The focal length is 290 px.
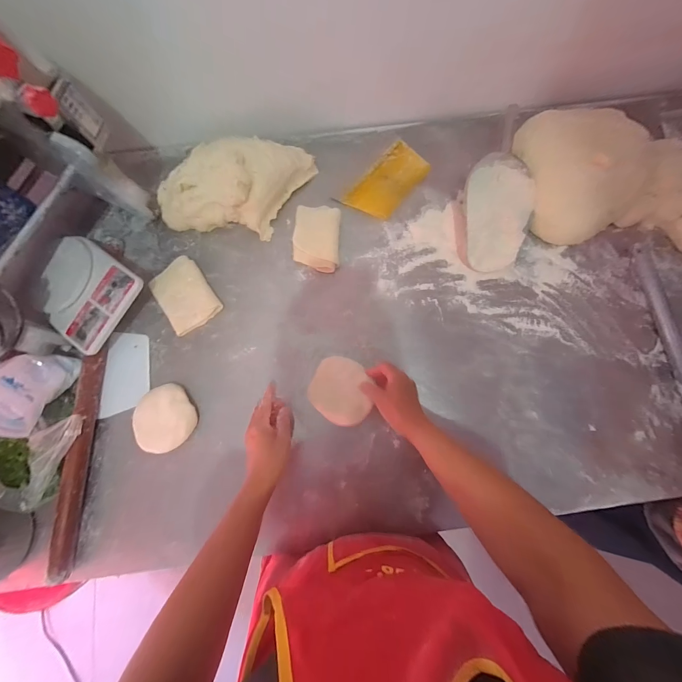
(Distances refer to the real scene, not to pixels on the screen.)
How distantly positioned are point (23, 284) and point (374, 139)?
0.726 m

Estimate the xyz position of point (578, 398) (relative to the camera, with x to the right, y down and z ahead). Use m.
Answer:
(0.429, 0.104, 0.529)

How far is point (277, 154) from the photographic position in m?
0.553

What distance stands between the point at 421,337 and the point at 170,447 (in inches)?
18.44

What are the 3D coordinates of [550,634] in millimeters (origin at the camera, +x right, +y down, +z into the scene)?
(186, 260, 259)

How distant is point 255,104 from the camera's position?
582 millimetres

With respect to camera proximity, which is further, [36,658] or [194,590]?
[36,658]

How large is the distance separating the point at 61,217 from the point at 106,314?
0.882 ft

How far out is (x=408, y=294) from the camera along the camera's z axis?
0.551 metres

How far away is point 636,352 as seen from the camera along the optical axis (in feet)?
1.762

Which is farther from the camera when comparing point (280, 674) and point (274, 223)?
point (274, 223)

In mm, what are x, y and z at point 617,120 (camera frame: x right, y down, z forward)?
(496, -395, 524)

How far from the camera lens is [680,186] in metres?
0.549

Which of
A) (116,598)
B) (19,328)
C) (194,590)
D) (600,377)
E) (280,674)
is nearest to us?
(280,674)

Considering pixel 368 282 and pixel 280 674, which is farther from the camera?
pixel 368 282

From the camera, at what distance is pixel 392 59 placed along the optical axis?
1.947ft

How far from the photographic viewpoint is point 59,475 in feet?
1.537

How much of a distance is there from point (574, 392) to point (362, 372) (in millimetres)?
391

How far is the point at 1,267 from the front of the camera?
0.439 m

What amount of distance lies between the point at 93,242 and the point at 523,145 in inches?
32.78

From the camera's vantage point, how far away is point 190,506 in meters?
0.473

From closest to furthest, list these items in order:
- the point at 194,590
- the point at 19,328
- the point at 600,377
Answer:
the point at 194,590 < the point at 19,328 < the point at 600,377

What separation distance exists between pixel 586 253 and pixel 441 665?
0.694 m
